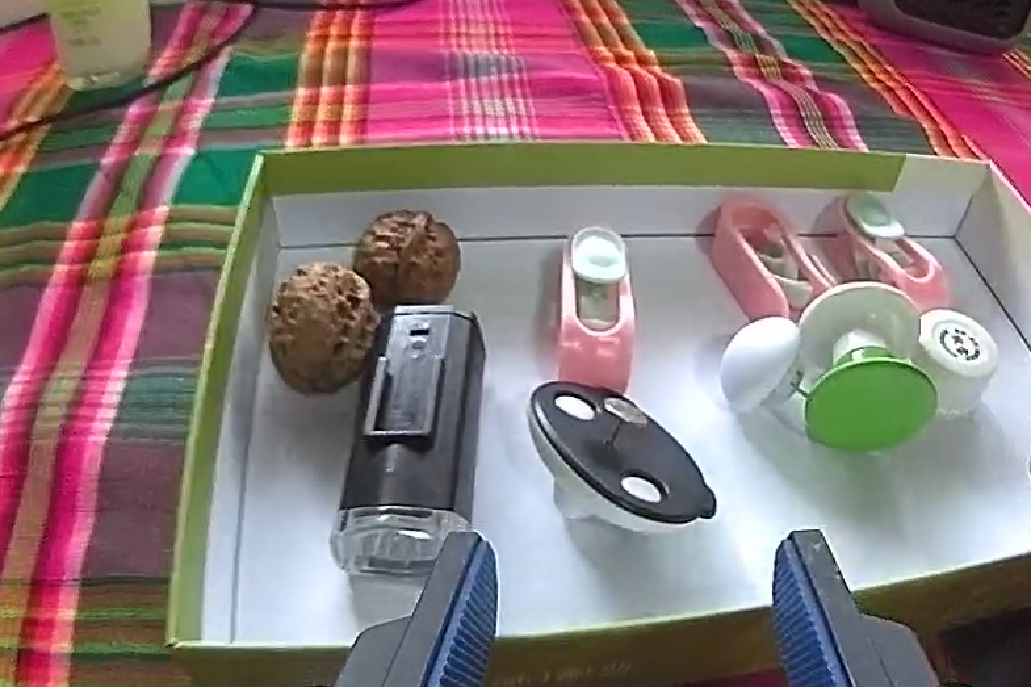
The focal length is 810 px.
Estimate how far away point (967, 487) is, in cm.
20.5
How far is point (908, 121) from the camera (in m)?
0.348
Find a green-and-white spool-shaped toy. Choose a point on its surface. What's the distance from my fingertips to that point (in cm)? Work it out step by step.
Where the fingertips would meet: at (630, 558), depth ≈ 13.1 cm
Green-and-white spool-shaped toy: at (851, 369), depth ≈ 18.9 cm
Forward = object depth - fingertip depth = 18.9 - 13.1 = 5.8 cm
Right of the fingertips ≈ 5.3 cm
Down from the fingertips ≈ -2.9 cm
Total distance = sqrt(forward^2 + right^2 + down^2) = sqrt(5.8^2 + 5.3^2 + (-2.9)^2) = 8.4 cm
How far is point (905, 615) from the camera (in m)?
0.156
